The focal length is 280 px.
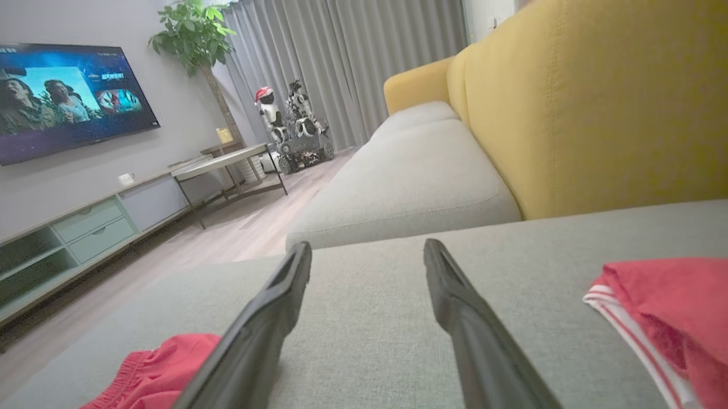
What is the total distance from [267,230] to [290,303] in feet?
5.86

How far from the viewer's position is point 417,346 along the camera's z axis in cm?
23.8

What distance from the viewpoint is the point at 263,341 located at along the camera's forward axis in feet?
0.23

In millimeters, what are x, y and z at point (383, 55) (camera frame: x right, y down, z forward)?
(222, -2048, 3314)

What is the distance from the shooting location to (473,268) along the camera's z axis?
12.17 inches

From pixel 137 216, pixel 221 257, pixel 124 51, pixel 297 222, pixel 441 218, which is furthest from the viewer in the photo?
pixel 124 51

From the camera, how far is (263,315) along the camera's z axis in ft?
0.25

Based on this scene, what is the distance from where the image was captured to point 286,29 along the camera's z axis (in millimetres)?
3384

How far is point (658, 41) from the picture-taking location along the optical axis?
344 millimetres

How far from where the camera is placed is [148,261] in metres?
1.92

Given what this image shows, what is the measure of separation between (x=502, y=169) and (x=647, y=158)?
0.31 meters

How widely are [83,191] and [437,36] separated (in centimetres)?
363.4

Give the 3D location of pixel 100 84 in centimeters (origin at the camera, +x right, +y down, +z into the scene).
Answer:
(-212.0, -114.9, 214.3)

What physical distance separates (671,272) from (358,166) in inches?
34.66

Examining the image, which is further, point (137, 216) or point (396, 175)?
point (137, 216)

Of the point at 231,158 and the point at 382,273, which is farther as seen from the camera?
the point at 231,158

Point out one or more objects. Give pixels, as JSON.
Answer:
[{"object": "garment", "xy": [154, 372]}]

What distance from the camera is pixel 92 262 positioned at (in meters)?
1.73
